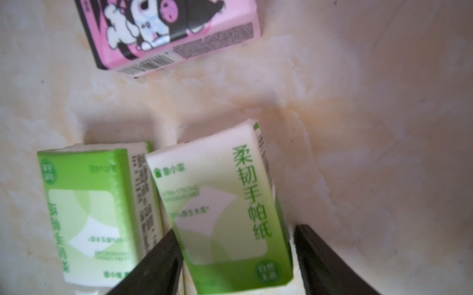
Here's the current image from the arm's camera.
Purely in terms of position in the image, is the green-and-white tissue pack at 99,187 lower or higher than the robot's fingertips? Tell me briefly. In the image, the green-and-white tissue pack at 99,187 appears higher than the robot's fingertips.
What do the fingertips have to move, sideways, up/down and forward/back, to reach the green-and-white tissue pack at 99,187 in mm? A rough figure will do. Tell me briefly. I'd say 67mm left, 35mm up and 0mm back.
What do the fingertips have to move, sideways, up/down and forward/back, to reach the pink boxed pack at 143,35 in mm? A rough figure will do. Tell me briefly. I'd say 39mm left, 95mm up and 17mm forward.
